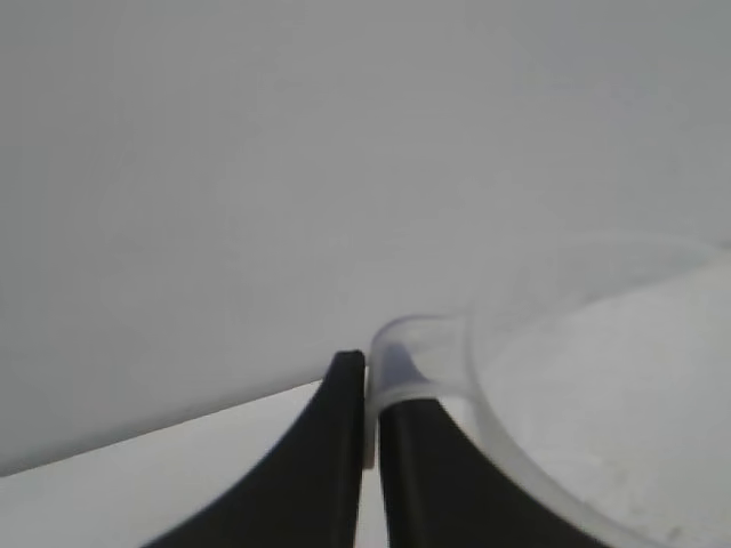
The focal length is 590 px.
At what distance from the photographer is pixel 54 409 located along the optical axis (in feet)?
1.152

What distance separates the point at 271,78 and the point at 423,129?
91mm

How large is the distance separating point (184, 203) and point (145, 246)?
0.105 ft

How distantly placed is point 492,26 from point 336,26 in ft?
0.278

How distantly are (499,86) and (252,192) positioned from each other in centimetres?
14.9

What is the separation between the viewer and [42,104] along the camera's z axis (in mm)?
257

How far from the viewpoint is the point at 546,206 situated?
0.392m

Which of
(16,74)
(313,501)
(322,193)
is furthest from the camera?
(322,193)

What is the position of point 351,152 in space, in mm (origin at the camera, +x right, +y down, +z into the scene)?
(-12, -59, 326)

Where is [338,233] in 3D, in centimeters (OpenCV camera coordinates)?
(-2.0, -1.5, 35.1)

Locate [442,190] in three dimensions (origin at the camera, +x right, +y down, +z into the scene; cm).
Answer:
(4.2, -4.2, 35.8)

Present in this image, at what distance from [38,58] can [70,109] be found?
0.024 m

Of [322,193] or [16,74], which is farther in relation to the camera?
[322,193]

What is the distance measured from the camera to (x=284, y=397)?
376mm

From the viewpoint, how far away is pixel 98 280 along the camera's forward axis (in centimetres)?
31.9

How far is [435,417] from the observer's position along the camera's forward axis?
3.66 inches

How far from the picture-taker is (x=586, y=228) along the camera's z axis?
41.6 cm

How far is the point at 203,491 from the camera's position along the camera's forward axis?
1.047ft

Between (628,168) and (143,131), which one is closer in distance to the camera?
(143,131)

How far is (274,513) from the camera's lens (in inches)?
2.63

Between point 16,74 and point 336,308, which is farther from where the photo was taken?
point 336,308

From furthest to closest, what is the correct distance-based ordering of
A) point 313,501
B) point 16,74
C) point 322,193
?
point 322,193 → point 16,74 → point 313,501

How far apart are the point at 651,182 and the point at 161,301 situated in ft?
1.084
